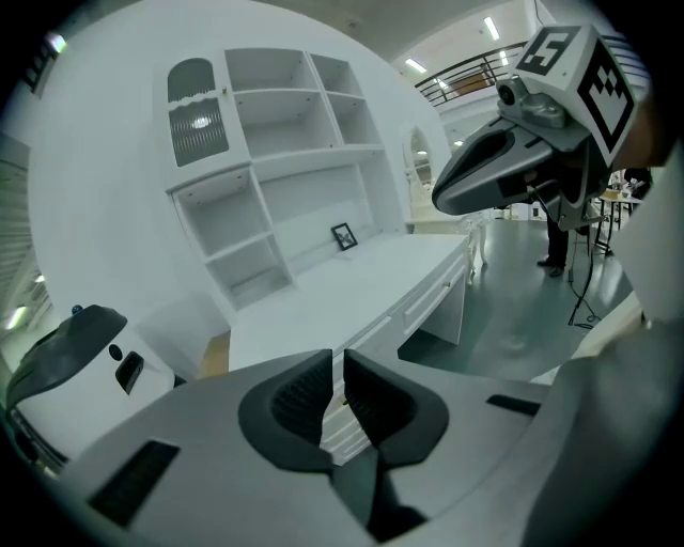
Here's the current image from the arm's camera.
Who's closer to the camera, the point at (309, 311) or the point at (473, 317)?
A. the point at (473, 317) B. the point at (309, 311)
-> B
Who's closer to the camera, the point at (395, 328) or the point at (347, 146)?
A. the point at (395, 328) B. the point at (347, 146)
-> A
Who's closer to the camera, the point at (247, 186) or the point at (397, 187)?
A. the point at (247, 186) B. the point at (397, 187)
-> A
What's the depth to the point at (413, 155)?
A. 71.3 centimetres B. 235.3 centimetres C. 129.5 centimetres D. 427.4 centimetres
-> C
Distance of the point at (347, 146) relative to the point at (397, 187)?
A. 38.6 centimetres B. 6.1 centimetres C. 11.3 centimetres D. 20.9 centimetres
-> A
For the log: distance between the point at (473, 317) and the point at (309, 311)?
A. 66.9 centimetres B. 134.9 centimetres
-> B
